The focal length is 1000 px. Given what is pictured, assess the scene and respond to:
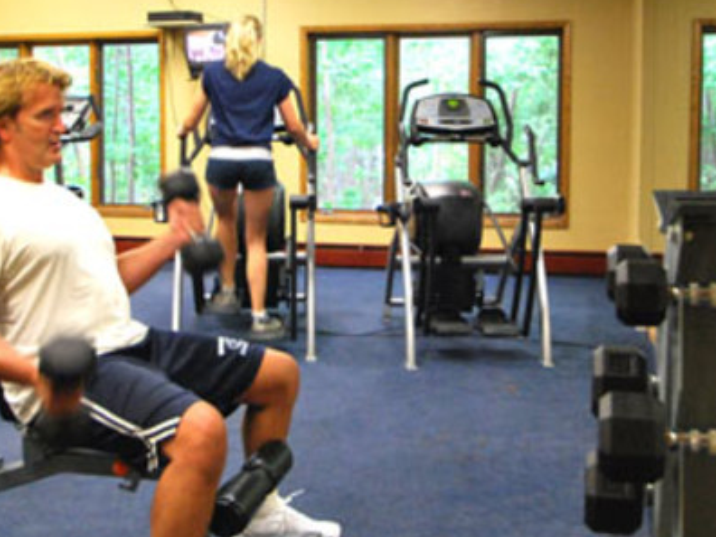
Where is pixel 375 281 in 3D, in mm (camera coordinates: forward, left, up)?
(7556, -123, -96)

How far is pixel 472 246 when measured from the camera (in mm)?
5246

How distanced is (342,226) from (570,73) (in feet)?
7.13

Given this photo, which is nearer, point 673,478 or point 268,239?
point 673,478

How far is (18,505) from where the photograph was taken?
2.86 m

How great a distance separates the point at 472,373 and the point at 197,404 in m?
2.76

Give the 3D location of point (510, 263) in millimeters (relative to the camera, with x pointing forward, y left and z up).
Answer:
(5221, -779, 27)

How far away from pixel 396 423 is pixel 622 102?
16.3 ft

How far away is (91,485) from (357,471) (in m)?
0.84

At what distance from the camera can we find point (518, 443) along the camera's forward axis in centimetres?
354

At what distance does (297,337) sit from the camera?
5.33 m

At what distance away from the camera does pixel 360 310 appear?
6.25m

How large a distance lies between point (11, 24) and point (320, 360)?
556cm

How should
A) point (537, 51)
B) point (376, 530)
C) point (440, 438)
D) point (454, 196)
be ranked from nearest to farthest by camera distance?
point (376, 530), point (440, 438), point (454, 196), point (537, 51)

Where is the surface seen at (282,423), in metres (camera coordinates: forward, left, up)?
(2.34, 0.18, -0.37)

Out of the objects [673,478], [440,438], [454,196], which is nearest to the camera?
[673,478]

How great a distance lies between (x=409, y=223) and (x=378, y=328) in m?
0.80

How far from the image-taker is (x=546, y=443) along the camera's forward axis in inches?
139

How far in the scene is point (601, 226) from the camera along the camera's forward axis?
26.5 feet

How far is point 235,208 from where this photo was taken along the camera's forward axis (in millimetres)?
5197

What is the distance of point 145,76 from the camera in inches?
343

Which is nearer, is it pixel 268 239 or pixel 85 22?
pixel 268 239
